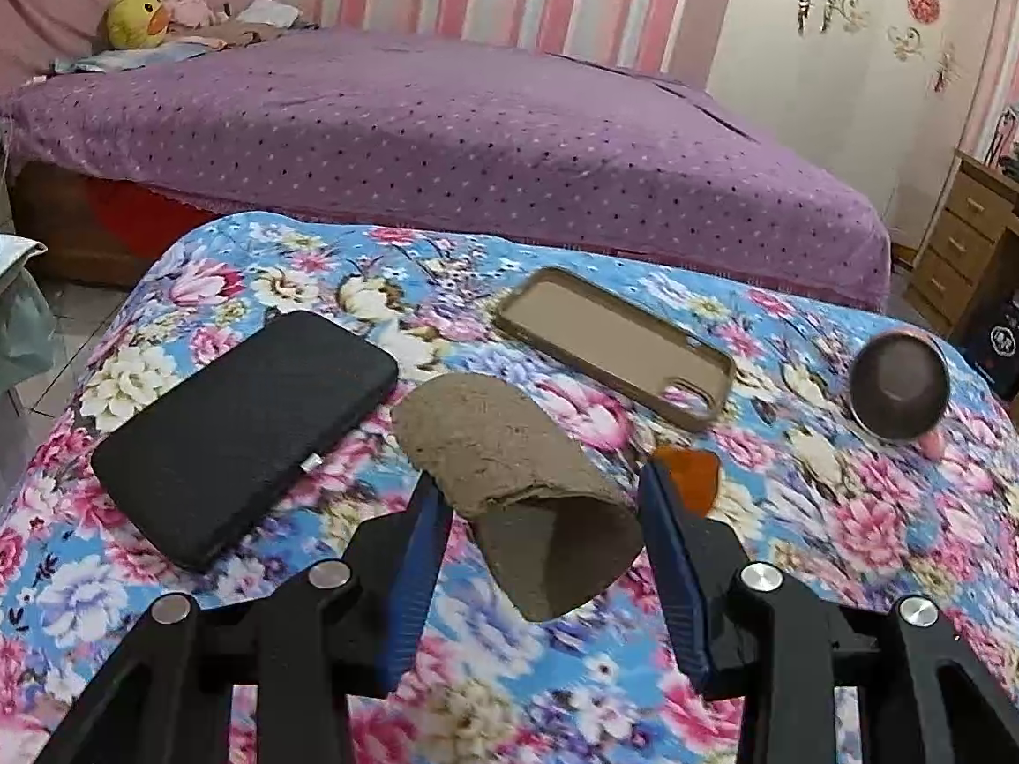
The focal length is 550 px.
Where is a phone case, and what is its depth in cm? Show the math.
Location: (585, 325)
Endpoints: (517, 289), (725, 402)
Span in pixels = √((725 - 517)² + (402 - 289)²) = 237 px
Physical span ≈ 15.2 cm
Distance from the camera = focal length · physical span / span in pixels = 550 · 15.2 / 237 = 35.3 cm
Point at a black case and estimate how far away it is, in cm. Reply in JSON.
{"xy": [198, 465], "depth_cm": 19.1}
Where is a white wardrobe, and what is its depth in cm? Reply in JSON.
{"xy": [840, 3], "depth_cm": 183.9}
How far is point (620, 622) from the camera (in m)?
0.194
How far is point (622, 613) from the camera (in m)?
0.199
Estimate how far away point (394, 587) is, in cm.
7.6
